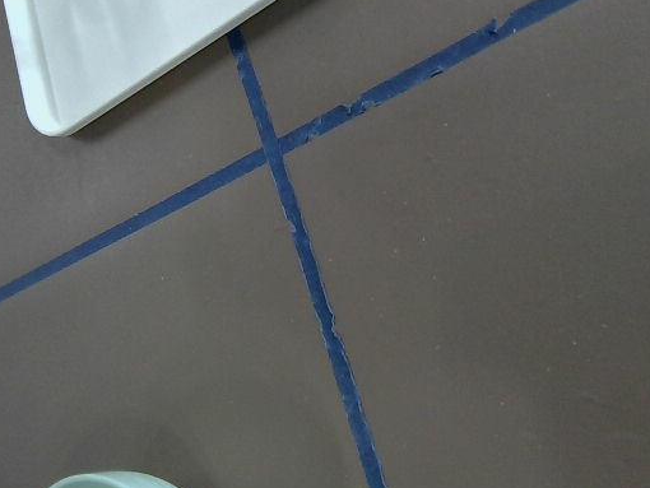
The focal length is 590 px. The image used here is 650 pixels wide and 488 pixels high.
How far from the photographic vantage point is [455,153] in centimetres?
28.1

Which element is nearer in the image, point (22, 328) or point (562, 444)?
point (562, 444)

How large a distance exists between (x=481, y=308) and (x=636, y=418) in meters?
0.075

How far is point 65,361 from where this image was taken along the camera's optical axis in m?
0.398

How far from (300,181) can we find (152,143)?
0.111 metres

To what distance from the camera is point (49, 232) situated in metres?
0.410

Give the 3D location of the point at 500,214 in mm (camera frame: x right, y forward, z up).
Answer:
(80, 271, 14)

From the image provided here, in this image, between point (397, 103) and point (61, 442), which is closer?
point (397, 103)

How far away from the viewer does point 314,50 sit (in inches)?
12.49

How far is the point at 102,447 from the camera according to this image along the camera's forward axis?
0.380 meters

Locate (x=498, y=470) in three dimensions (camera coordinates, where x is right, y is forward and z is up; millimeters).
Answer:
(78, 269, -101)

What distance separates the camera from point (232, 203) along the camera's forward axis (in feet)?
1.113

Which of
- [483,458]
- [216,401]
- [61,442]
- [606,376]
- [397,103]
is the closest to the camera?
[606,376]

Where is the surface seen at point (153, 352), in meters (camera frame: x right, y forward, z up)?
(-0.105, 0.363, -0.066)

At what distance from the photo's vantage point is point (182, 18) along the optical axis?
0.358m

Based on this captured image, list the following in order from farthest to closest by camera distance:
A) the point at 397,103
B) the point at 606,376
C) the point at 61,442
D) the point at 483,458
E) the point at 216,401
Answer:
1. the point at 61,442
2. the point at 216,401
3. the point at 397,103
4. the point at 483,458
5. the point at 606,376

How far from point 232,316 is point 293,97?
5.05 inches

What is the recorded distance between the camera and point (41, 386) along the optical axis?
0.408 m

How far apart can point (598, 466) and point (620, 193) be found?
0.377 feet

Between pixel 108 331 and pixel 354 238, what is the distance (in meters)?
0.183

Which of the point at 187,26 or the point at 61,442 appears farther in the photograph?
the point at 61,442

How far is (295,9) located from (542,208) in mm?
172

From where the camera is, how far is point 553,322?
0.854ft
